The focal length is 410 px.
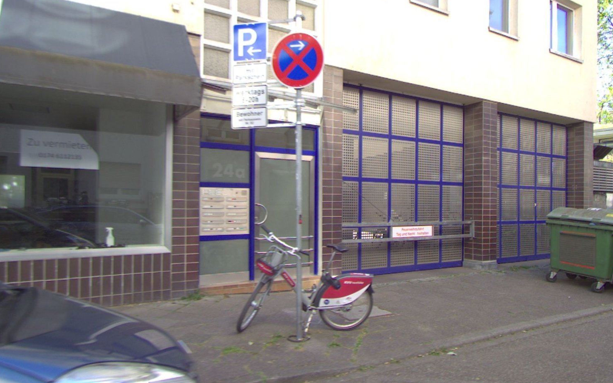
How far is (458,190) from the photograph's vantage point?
9453mm

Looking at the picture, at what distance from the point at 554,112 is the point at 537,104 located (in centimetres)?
77

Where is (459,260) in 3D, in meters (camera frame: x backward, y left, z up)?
(-9.45, -3.57, -1.54)

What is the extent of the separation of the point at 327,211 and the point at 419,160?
297 centimetres

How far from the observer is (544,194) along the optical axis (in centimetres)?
1118

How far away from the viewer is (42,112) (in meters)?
8.99

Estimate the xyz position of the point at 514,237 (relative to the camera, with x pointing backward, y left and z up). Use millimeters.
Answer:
(-10440, -5369, -1132)

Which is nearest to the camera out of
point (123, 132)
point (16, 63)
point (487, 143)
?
point (16, 63)

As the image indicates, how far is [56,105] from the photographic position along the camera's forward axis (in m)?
8.32

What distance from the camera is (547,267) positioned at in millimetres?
8062

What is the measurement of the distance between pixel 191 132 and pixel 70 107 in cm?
418

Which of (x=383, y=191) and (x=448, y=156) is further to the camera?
(x=448, y=156)

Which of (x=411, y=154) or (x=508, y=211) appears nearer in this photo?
(x=411, y=154)

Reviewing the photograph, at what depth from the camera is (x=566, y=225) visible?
771 centimetres

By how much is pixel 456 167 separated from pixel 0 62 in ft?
28.1

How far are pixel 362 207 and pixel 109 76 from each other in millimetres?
5067

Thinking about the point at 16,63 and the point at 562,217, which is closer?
the point at 16,63

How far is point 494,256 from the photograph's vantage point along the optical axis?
33.0 ft

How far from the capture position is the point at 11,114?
9156 millimetres

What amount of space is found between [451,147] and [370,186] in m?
2.56

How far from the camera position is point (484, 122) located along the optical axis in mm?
9232

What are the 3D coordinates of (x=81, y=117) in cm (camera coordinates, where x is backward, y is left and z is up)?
(-941, 507, 161)

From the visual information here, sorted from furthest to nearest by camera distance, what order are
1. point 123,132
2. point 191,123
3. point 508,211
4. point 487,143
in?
1. point 508,211
2. point 487,143
3. point 123,132
4. point 191,123
